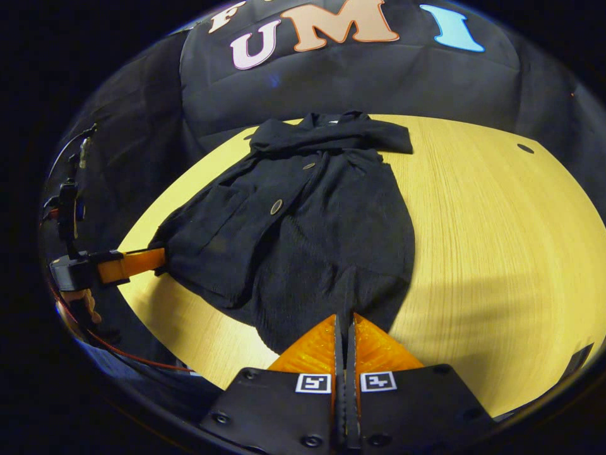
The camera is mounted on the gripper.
**Question:** please estimate depth for the surface at (396, 335)
Reply in plain English.
**Answer:** The depth is 123 millimetres.

**Question:** Would you say the surface at (382, 106) or the surface at (231, 341) is farther from the camera? Reply in plain English.
**Answer:** The surface at (382, 106) is more distant.

**Question:** What's the camera depth reading for the surface at (365, 205)? Reply in plain English.
**Answer:** It's roughly 222 millimetres from the lens.

**Question:** camera distance: the surface at (466, 289) less than the surface at (504, 213)?
**Answer:** Yes.

**Question:** Depth reading at the surface at (240, 280)? Reply in plain English.
**Answer:** I'd say 185 millimetres.

**Question:** Please give distance of the surface at (396, 335) from the surface at (365, 205). Reply in plain English.
**Answer:** Just about 156 millimetres.

**Question:** How far is the surface at (382, 106) away from the surface at (231, 341)? Reply in plain English.
**Answer:** Straight line: 771 millimetres.

